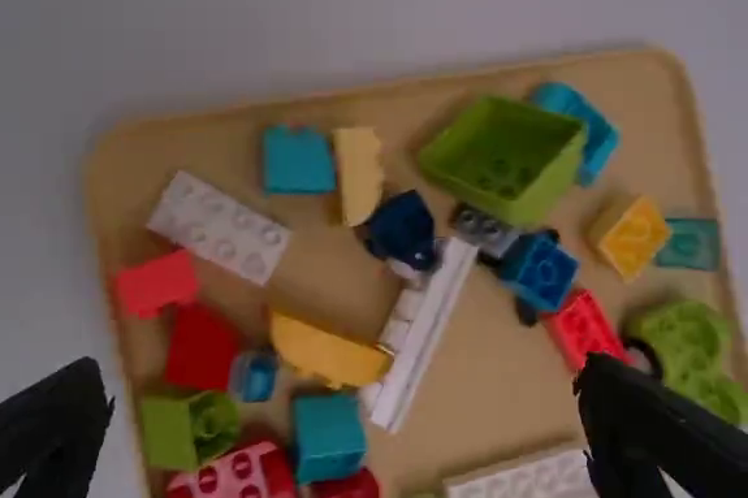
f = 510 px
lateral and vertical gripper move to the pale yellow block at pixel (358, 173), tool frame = right by 7 millimeters, down by 27 millimeters
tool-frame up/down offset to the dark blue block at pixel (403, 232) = down by 54 millimeters
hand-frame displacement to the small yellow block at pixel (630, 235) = right by 174 millimeters, down by 82 millimeters, forward by 196 millimeters
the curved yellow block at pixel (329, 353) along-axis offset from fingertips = 113 millimeters
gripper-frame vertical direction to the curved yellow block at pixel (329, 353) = down
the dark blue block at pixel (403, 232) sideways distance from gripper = right by 30 millimeters
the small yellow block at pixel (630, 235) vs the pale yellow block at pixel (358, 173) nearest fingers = the pale yellow block
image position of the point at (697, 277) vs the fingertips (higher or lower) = higher
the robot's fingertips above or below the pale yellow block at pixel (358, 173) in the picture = below
